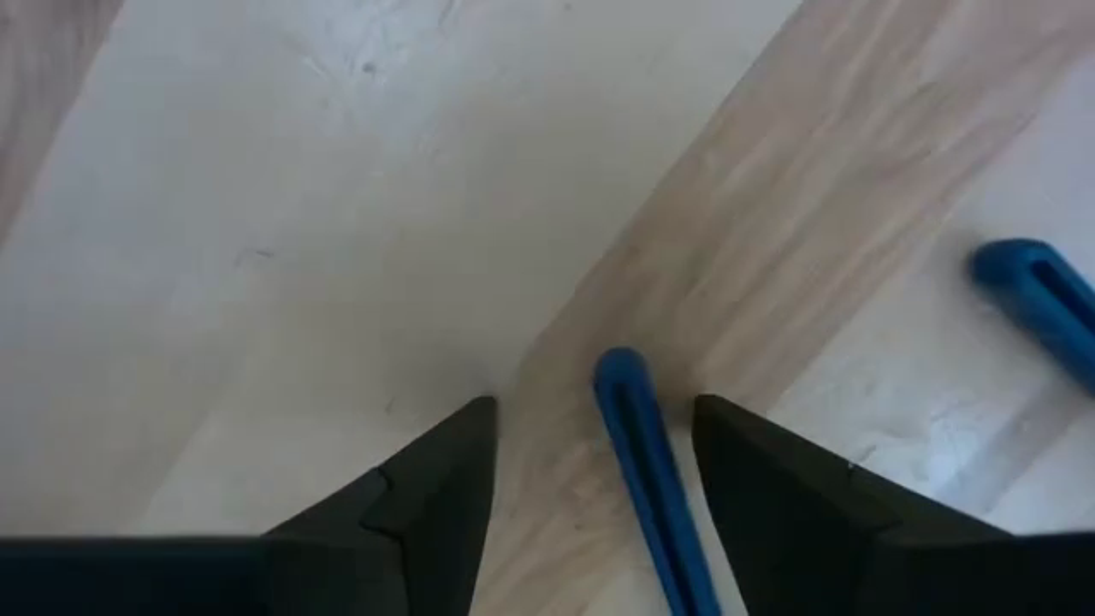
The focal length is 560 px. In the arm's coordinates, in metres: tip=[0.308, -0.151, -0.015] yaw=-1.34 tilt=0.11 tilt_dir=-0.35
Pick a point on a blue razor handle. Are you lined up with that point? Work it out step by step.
Blue razor handle: at (647, 471)
Where the gripper would land: (602, 409)
Error right in the image ≈ 0.009 m
Error up in the image ≈ -0.013 m
Image right, in the arm's axes = (cos(yaw), sin(yaw)) = (cos(-1.34), sin(-1.34)) = (0.229, -0.973)
Image up, in the arm's axes = (-sin(yaw), cos(yaw)) = (0.973, 0.229)
Move = error right × image right + error up × image up = 0.009 × (0.229, -0.973) + (-0.013) × (0.973, 0.229) = (-0.011, -0.012) m
Goal = tip + move = (0.308, -0.151) + (-0.011, -0.012) = (0.297, -0.163) m
Length of the move = √((-0.011)² + (-0.012)²) = 0.016 m
Lined up (within 0.02 m)? 0.016 < 0.02, so yes
